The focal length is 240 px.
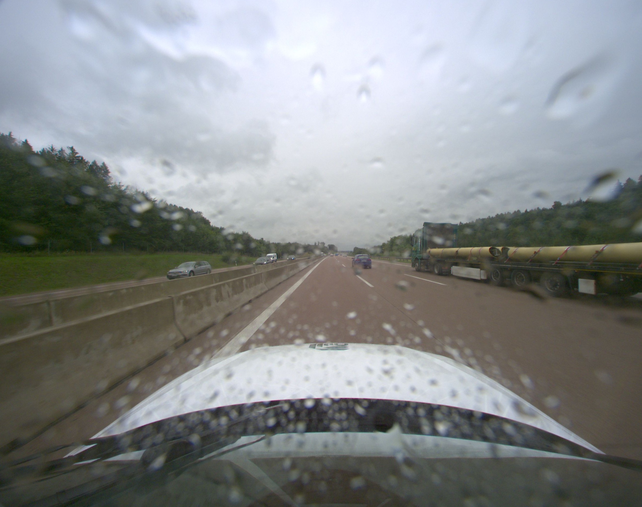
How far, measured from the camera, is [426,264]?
59.3ft

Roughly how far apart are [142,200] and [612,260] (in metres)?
56.4

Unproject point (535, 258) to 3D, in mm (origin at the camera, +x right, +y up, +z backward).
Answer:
(8019, -256, -9182)

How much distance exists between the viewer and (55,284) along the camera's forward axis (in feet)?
72.1

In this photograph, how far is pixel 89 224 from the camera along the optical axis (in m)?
32.5

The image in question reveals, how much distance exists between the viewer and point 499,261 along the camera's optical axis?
10.7 m

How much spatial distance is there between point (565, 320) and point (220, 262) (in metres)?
61.9

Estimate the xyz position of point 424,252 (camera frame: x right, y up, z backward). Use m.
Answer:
(7.58, -0.06, -18.41)

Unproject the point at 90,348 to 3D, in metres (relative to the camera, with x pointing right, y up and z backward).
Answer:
(-2.71, -1.09, -2.76)

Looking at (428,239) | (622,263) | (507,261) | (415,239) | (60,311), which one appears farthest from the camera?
(415,239)

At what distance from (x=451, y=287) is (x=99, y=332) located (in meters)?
11.2

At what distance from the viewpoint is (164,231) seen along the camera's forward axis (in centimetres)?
5302

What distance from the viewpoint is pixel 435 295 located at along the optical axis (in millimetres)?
8524

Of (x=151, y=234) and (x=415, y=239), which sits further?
(x=151, y=234)

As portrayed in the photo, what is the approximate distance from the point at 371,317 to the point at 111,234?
149ft

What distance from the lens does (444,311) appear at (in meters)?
6.19

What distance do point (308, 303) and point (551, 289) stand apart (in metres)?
8.15

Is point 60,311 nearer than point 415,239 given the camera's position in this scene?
Yes

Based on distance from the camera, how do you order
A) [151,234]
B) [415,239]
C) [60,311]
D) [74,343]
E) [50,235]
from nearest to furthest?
[74,343]
[60,311]
[415,239]
[50,235]
[151,234]

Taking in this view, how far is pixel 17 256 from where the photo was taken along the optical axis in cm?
2457

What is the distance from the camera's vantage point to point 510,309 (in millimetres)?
6251

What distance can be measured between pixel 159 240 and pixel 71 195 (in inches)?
599

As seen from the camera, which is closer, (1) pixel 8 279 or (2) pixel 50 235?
(1) pixel 8 279
